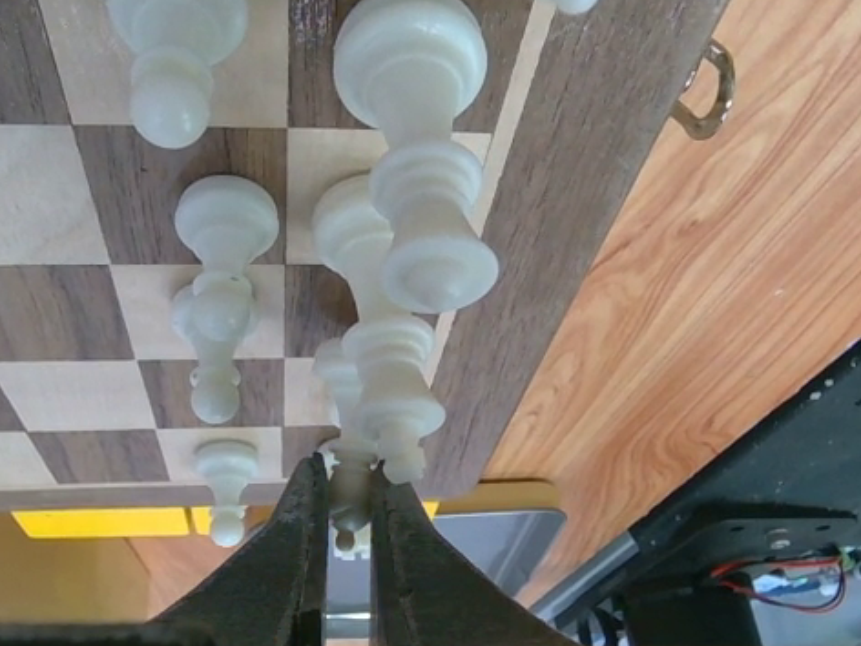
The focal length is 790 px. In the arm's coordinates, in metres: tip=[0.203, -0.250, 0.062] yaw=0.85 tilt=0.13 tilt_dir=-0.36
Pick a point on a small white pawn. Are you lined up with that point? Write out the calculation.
Small white pawn: pixel (177, 4)
Spot straight below the gripper: (348, 350)
Error right in the image: about -0.020 m
Error up in the image: about 0.082 m
Image right, in the arm's axes = (cos(yaw), sin(yaw)) = (cos(0.85), sin(0.85)) = (0.660, 0.751)
Image up, in the arm's axes = (-sin(yaw), cos(yaw)) = (-0.751, 0.660)
Move = error right * image right + error up * image up = -0.020 * (0.660, 0.751) + 0.082 * (-0.751, 0.660) = (-0.075, 0.039) m
New position = tip + move = (0.203, -0.250) + (-0.075, 0.039) = (0.128, -0.211) m
Distance to move = sqrt((-0.075)^2 + 0.039^2) = 0.085 m
Lined up (within 0.02 m)? 0.085 >= 0.02, so no
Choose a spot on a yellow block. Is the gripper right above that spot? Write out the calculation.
Yellow block: pixel (106, 520)
Spot straight below the gripper: (348, 350)
Error right in the image: about -0.073 m
Error up in the image: about -0.091 m
Image right, in the arm's axes = (cos(yaw), sin(yaw)) = (cos(0.85), sin(0.85)) = (0.660, 0.751)
Image up, in the arm's axes = (-sin(yaw), cos(yaw)) = (-0.751, 0.660)
Move = error right * image right + error up * image up = -0.073 * (0.660, 0.751) + (-0.091) * (-0.751, 0.660) = (0.020, -0.115) m
New position = tip + move = (0.203, -0.250) + (0.020, -0.115) = (0.223, -0.365) m
Distance to move = sqrt(0.020^2 + (-0.115)^2) = 0.117 m
Lined up (within 0.02 m)? 0.117 >= 0.02, so no
